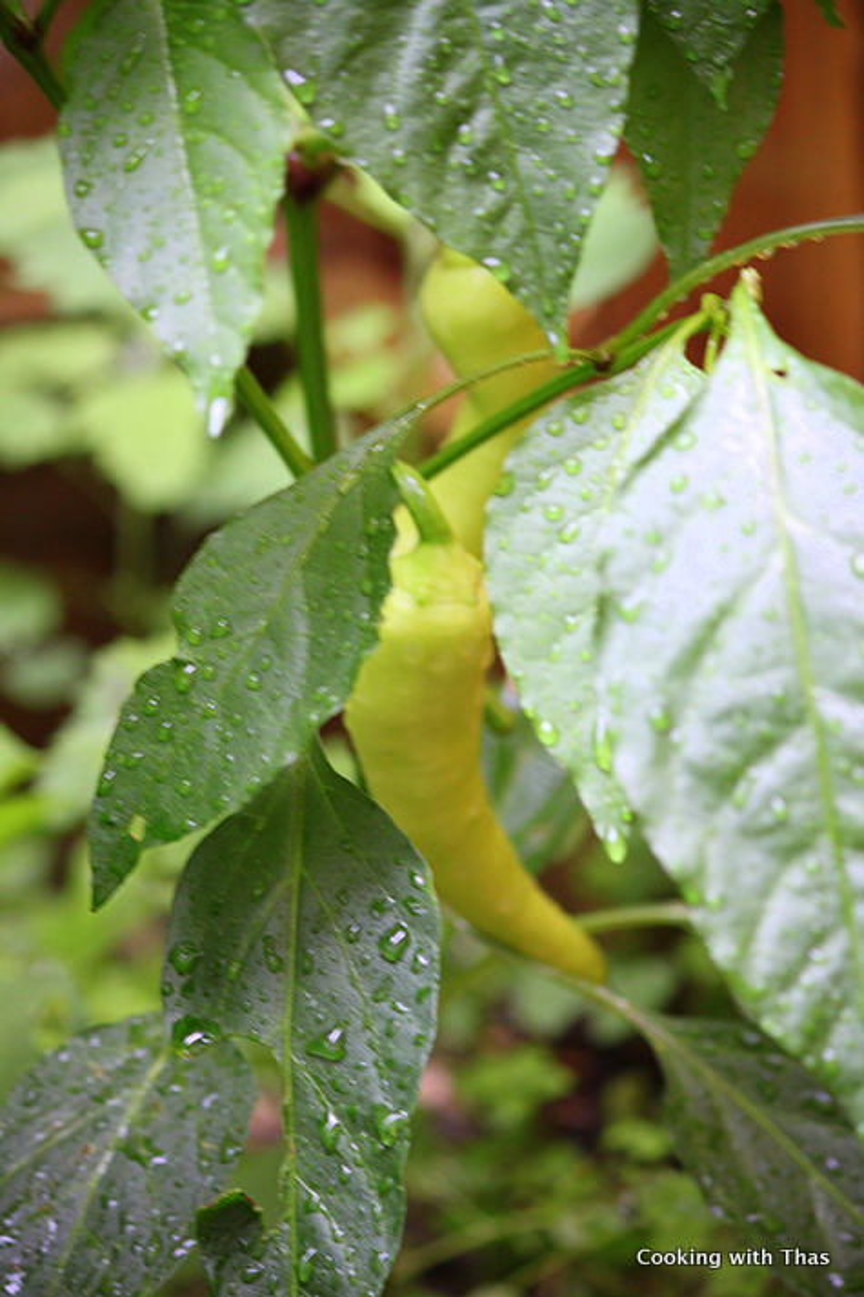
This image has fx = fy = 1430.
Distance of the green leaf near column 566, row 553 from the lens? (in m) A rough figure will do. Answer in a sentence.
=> The green leaf near column 566, row 553 sits 0.26 meters from the camera.
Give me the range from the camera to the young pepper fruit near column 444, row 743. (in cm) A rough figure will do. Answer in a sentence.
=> Seen from the camera, the young pepper fruit near column 444, row 743 lies at a depth of 31 centimeters.
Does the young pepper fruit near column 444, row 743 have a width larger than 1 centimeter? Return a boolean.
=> True
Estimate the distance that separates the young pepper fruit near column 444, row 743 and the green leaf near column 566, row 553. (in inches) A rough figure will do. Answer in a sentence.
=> Between the young pepper fruit near column 444, row 743 and the green leaf near column 566, row 553, the distance is 3 inches.
